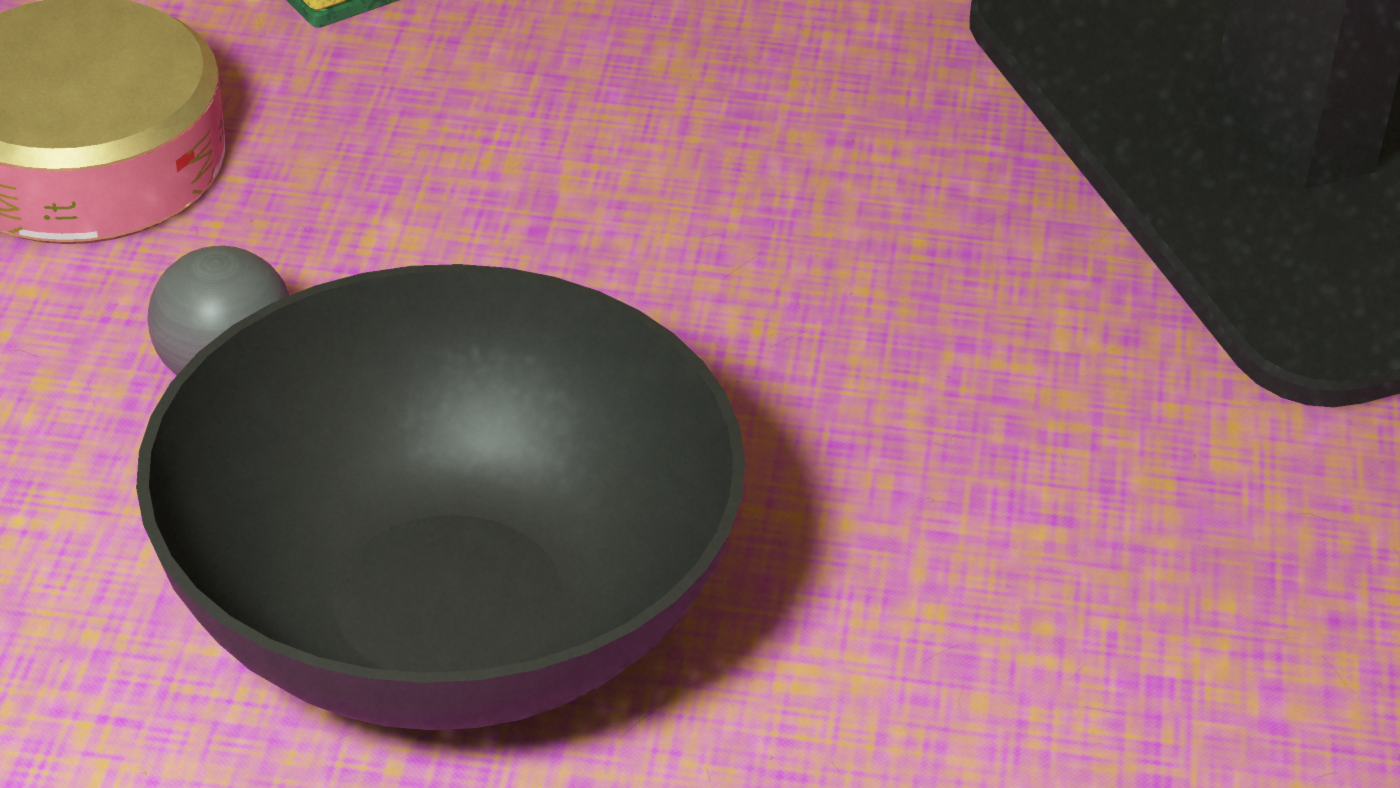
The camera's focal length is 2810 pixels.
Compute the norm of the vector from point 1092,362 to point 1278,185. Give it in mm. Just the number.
96
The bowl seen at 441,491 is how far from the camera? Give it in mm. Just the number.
747
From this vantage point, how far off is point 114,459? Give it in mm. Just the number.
759
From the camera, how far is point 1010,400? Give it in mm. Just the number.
789
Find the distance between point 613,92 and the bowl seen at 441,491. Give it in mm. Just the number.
193
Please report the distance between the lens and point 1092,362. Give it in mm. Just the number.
802
